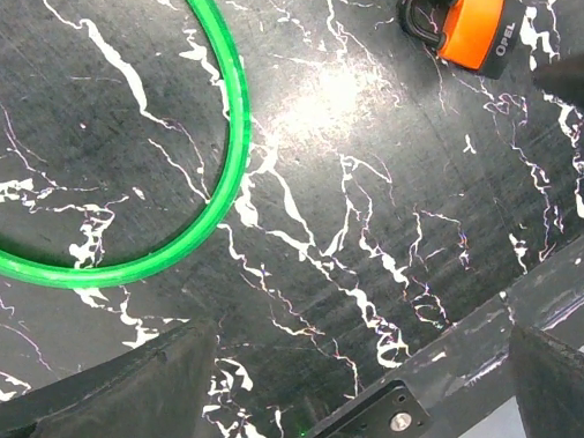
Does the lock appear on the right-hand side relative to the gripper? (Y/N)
Y.
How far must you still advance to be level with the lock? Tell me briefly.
21.5 centimeters in the pointing direction.
